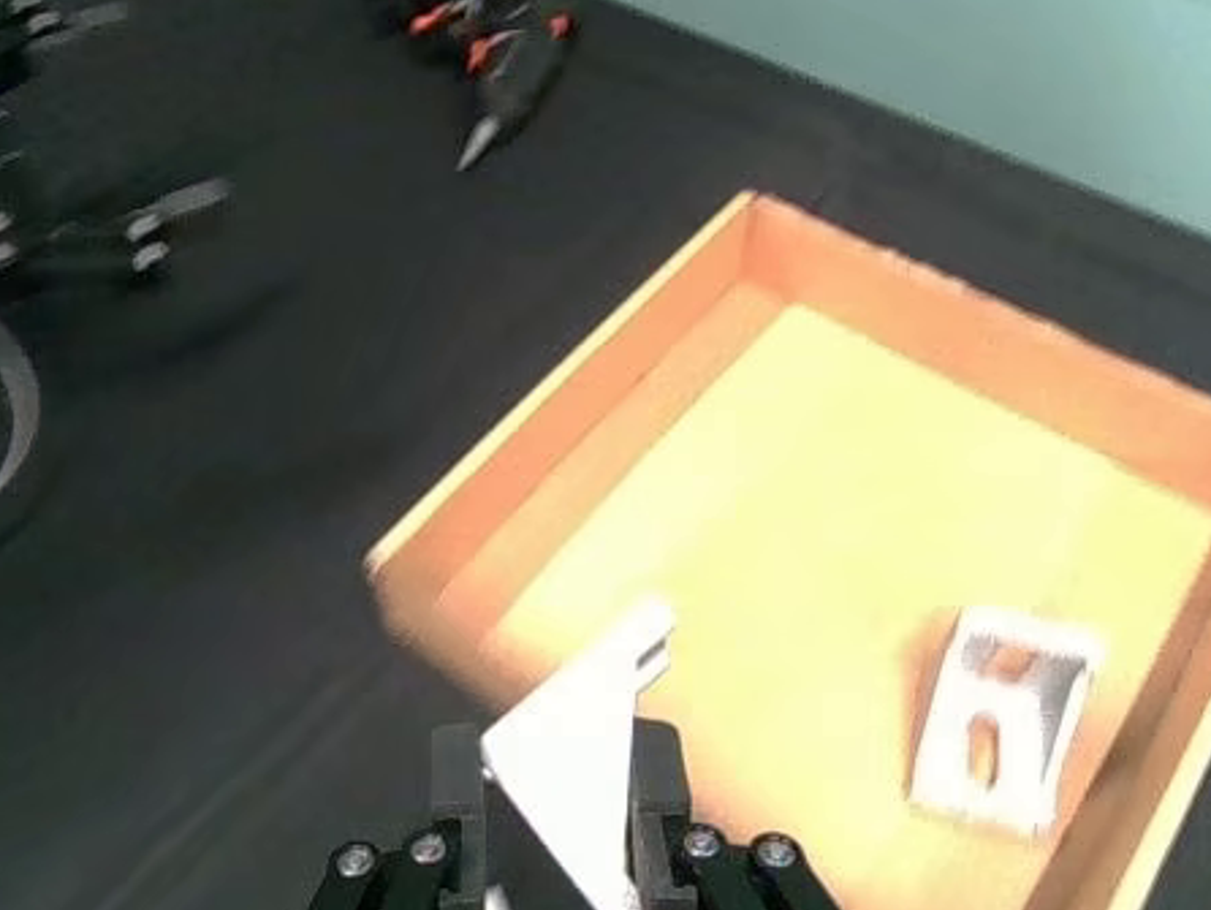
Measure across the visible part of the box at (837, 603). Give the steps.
True size ~ 20.2 cm
Edges: (484, 439), (1200, 773)
Apparent size = sqrt((1200 - 484)**2 + (773 - 439)**2) = 790 px
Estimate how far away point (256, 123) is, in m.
0.51
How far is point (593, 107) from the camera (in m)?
0.50
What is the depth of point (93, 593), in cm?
34.6
